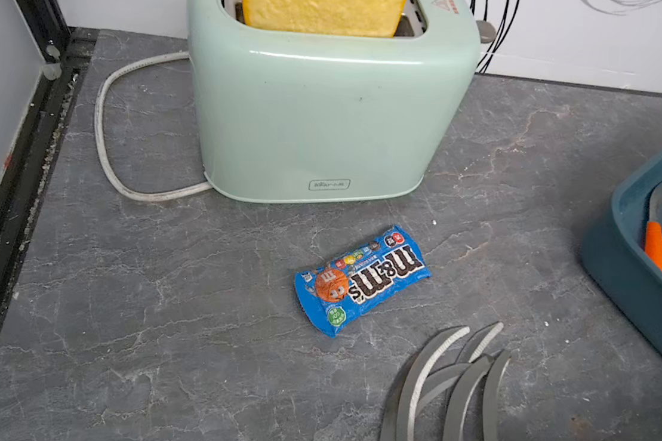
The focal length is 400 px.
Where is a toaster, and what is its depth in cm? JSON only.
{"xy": [325, 116], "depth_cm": 30.1}
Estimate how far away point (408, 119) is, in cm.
32.1
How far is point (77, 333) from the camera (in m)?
0.314
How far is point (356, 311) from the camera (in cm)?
34.7
